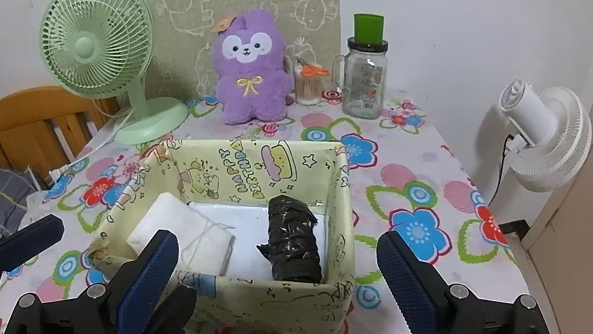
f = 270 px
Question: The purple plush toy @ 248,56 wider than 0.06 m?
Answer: Yes

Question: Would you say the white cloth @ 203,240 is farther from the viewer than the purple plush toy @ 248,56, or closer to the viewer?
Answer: Closer

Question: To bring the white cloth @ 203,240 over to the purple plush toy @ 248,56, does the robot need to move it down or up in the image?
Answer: Up

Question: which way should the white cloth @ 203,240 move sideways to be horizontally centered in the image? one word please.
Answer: Right

